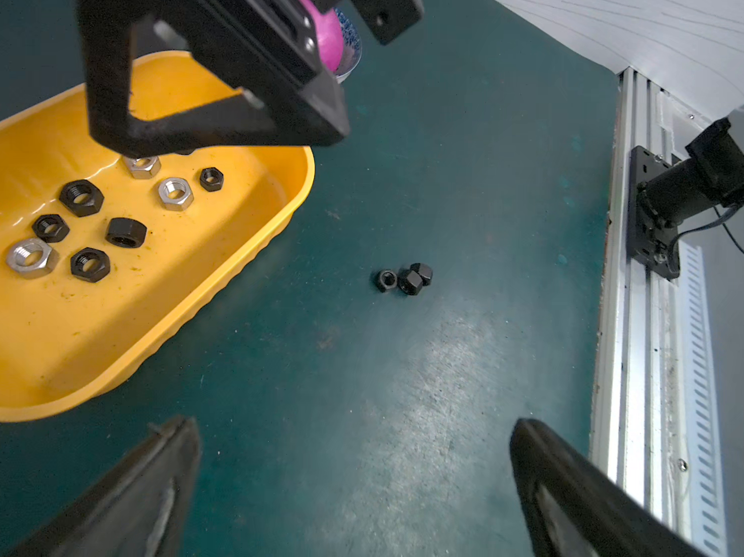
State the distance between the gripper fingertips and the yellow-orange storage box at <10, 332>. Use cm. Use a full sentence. The Euclidean distance from the gripper fingertips to the yellow-orange storage box at <10, 332> is 26.0 centimetres.
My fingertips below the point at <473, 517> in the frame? No.
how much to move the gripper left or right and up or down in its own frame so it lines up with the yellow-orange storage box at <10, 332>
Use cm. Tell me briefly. Move 22.8 centimetres to the left and 5.8 centimetres down.
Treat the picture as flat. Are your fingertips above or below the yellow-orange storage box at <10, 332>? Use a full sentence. The fingertips appear below the yellow-orange storage box at <10, 332> in the picture.
